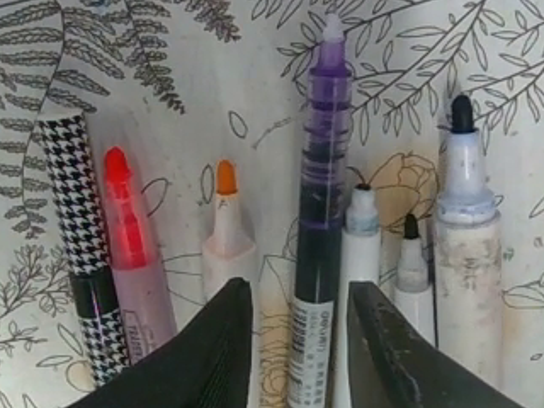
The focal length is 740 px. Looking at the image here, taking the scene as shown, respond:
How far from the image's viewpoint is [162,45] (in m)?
0.153

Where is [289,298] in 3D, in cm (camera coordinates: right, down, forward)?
(0.4, 2.2, 17.5)

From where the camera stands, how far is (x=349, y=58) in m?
0.155

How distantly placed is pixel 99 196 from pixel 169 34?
0.123 ft

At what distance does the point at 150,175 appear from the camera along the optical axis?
16.3 cm

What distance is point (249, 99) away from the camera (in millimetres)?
158

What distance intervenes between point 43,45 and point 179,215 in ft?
0.150

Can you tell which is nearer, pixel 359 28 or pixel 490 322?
pixel 359 28

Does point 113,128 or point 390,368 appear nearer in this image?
point 390,368

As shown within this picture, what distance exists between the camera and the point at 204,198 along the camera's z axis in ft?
0.542

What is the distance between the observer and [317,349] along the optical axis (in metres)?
0.172

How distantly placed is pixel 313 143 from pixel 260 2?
31 millimetres

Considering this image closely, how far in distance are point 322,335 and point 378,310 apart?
5.0 cm

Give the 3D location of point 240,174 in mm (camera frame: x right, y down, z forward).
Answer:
(-7, -7, 163)

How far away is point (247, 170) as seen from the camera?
6.43 inches

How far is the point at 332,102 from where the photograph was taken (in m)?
0.152

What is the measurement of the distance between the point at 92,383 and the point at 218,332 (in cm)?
8.2

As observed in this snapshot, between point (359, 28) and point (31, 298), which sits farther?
point (31, 298)

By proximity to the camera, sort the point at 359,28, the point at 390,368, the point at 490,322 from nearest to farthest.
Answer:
the point at 390,368, the point at 359,28, the point at 490,322

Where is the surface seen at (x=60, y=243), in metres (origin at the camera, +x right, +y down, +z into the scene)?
(-0.048, 0.009, 0.169)

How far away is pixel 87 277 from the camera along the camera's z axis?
0.536 ft

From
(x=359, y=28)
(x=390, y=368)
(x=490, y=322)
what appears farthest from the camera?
(x=490, y=322)

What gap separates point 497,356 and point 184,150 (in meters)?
0.091
